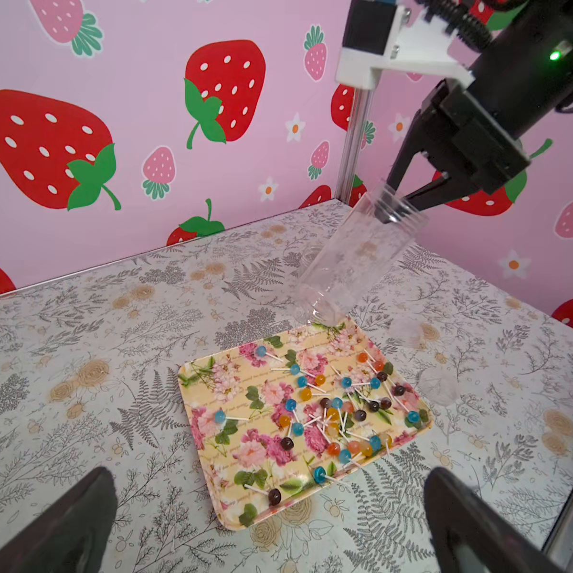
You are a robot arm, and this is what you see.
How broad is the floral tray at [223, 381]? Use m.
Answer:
0.207
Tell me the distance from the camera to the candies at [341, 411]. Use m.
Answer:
0.410
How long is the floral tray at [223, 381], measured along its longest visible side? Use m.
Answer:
0.291
